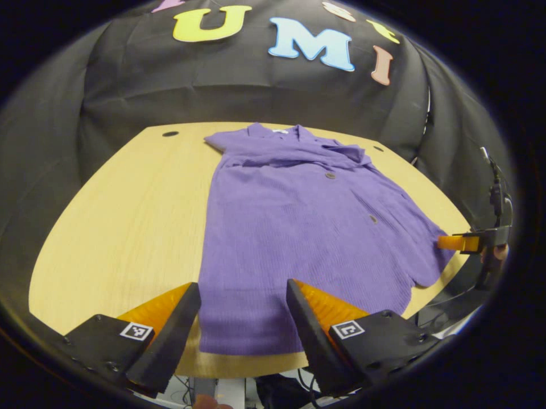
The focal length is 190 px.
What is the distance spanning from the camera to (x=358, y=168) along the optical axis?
18.62 inches

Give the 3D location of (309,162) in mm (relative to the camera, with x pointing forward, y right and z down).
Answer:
(437, 92, -117)

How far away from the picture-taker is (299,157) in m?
0.42

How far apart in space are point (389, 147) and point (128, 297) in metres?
1.30

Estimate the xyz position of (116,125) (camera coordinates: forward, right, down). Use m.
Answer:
(0.579, -0.758, -0.473)

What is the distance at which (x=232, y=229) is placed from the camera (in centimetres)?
25.0

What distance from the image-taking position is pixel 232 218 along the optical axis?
0.869 feet

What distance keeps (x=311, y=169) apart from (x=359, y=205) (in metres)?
0.14

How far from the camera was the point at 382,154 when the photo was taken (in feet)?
2.32

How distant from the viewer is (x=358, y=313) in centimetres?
9.0

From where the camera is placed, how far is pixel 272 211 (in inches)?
11.42

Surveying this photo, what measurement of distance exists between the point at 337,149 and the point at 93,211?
0.63 m

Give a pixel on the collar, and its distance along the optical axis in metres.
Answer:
(278, 132), 0.632 metres

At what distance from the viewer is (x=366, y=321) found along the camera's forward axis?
0.234ft

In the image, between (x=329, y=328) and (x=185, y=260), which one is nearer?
(x=329, y=328)

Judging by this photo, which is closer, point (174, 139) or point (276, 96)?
point (174, 139)

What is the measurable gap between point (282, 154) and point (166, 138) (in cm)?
42.7

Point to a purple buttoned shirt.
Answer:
[301,228]

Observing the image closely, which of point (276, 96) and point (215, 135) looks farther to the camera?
point (276, 96)

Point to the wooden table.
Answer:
[124,216]
